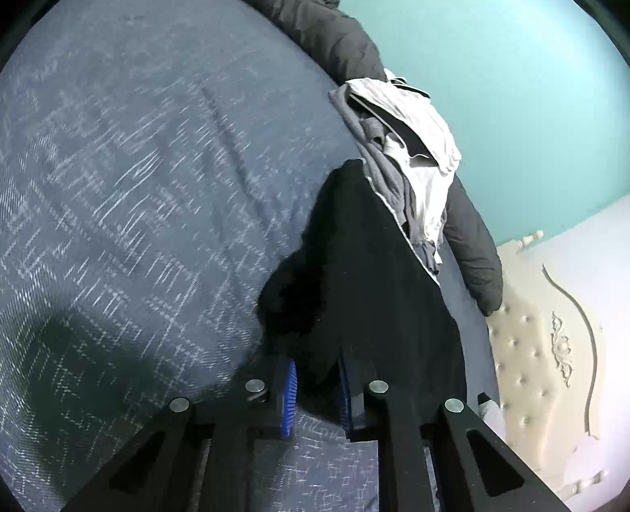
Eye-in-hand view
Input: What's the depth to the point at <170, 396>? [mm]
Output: about 78 millimeters
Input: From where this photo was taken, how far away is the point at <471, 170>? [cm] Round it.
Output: about 100 centimeters
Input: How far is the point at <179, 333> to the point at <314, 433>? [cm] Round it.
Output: about 11 centimeters
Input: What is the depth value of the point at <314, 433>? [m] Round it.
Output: about 0.13 meters
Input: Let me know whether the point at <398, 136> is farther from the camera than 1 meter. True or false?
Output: false
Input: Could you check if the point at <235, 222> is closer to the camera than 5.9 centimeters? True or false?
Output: false
